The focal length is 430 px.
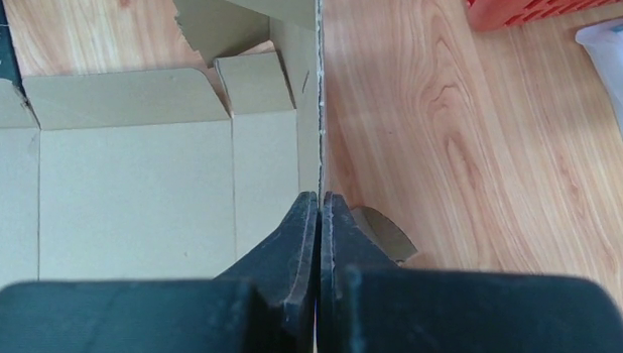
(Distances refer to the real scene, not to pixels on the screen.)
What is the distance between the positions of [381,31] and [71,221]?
32.5 cm

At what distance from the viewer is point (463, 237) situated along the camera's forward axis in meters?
0.363

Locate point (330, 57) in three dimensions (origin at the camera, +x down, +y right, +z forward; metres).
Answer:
(-0.103, 0.016, 0.372)

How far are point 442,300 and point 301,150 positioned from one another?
33.7cm

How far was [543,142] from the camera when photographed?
0.355 m

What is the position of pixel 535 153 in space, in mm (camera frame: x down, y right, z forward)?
(-19, 187, 356)

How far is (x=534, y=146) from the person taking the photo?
1.167 feet

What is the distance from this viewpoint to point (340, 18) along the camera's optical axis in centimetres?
37.0

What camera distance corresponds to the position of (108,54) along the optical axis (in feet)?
1.282

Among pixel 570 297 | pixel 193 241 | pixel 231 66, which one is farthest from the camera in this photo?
pixel 193 241

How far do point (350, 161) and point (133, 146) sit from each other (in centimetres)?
19.5

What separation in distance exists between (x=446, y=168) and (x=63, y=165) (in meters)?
0.342

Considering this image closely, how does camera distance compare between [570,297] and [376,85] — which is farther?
[376,85]

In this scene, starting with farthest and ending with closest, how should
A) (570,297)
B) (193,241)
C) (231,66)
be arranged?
(193,241) > (231,66) > (570,297)

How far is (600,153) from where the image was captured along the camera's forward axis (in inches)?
13.81

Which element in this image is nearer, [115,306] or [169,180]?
[115,306]

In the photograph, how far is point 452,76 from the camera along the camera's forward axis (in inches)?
14.22

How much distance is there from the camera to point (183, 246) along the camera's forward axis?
0.387m

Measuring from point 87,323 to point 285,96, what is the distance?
346mm

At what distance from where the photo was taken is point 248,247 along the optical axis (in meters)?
0.381

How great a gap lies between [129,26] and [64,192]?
0.162 m

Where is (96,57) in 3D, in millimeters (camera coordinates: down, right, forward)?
(-109, -197, 392)

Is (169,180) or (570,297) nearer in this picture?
(570,297)
